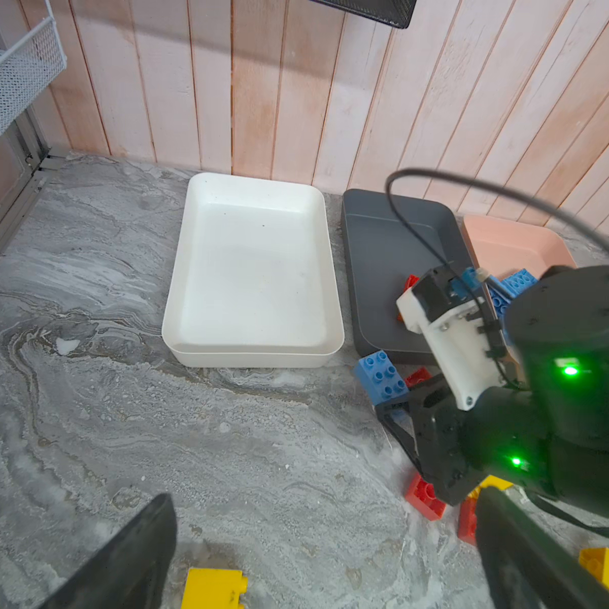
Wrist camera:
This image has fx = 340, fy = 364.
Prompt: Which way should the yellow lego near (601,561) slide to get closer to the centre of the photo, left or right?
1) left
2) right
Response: 1)

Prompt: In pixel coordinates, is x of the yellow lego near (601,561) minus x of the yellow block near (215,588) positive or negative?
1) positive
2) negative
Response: 1)

